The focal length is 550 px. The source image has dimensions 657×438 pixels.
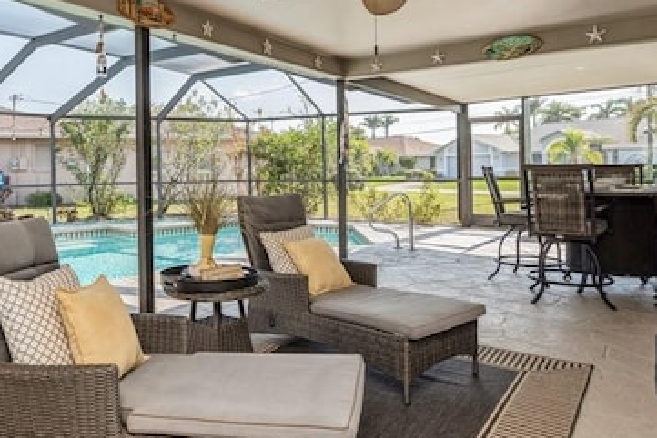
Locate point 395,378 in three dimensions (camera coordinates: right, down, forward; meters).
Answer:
(0.35, 0.88, 3.29)

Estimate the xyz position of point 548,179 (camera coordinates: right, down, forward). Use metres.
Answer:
(1.89, -0.38, 5.19)

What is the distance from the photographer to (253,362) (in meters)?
2.39

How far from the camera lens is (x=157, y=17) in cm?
401

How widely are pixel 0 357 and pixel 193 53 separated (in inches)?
215

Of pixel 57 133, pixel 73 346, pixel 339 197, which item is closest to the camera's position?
pixel 73 346

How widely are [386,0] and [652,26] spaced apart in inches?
140

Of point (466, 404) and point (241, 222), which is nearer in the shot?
point (466, 404)

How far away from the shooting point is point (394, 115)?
11178 mm

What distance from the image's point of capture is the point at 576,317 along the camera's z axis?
494 cm

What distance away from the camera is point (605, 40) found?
5.65 m

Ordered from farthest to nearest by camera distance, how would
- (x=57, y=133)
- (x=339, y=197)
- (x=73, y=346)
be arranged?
(x=57, y=133)
(x=339, y=197)
(x=73, y=346)

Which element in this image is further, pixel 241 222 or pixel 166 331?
pixel 241 222

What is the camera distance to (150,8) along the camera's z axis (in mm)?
3940

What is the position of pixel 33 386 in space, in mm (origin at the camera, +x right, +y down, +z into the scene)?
(-1075, 607, 1953)

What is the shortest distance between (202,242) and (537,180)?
11.0ft

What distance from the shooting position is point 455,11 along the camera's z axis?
5.08 meters

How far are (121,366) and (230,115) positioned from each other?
7661 millimetres

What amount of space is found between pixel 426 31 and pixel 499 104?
219 inches

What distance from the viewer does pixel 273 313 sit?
371cm

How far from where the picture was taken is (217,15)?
4709mm

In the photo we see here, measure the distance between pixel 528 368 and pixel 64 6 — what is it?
383 cm

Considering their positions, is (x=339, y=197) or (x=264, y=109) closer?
(x=339, y=197)
